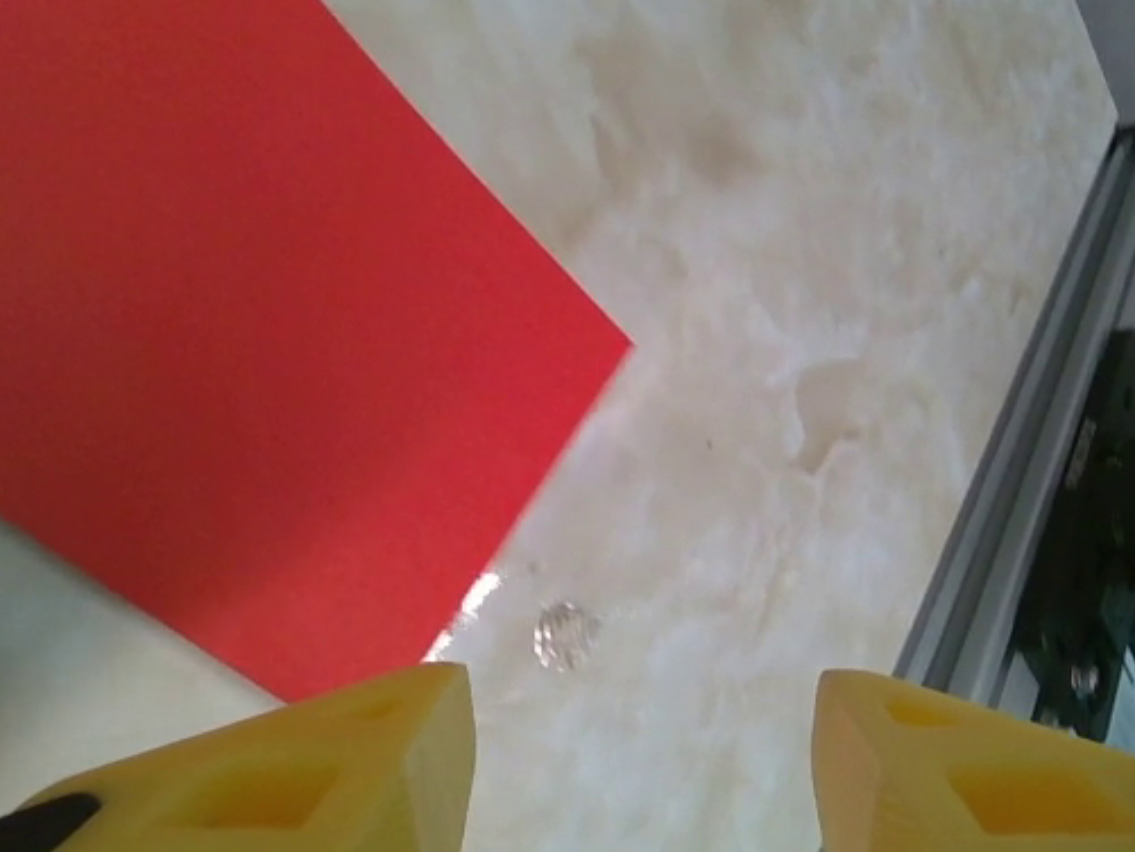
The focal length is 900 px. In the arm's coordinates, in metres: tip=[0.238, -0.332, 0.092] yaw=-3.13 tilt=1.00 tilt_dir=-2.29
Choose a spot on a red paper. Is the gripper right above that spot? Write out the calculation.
Red paper: at (257, 359)
Going straight down, the gripper lands at: (301, 662)
Error right in the picture ≈ -0.012 m
Error up in the picture ≈ 0.049 m
Picture right, in the arm's axes = (cos(yaw), sin(yaw)) = (cos(-3.13), sin(-3.13)) = (-1.000, -0.012)
Picture up, in the arm's axes = (-sin(yaw), cos(yaw)) = (0.012, -1.000)
Move = error right × picture right + error up × picture up = -0.012 × (-1.000, -0.012) + 0.049 × (0.012, -1.000) = (0.013, -0.049) m
New position = tip + move = (0.238, -0.332) + (0.013, -0.049) = (0.251, -0.381) m
Length of the move = √(0.013² + (-0.049)²) = 0.051 m
Lined up (within 0.02 m)? 0.051 ≥ 0.02, so no
